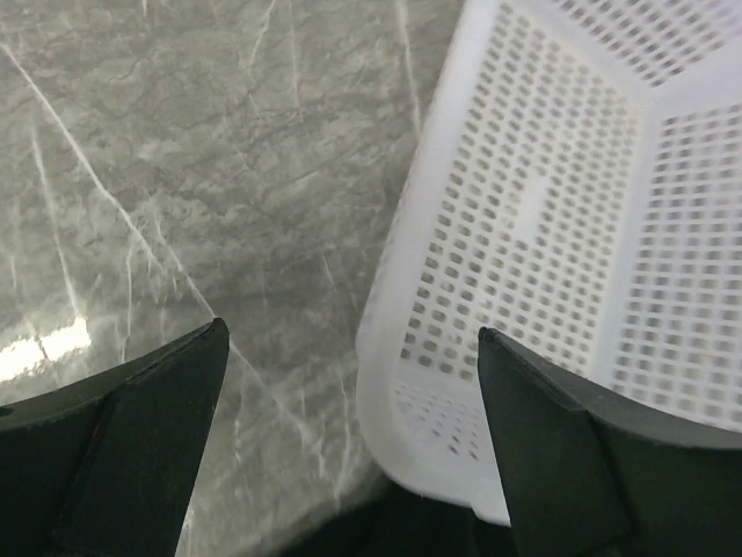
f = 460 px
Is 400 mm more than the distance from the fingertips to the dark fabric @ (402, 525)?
yes
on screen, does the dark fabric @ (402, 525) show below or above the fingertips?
below
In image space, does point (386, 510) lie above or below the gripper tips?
below
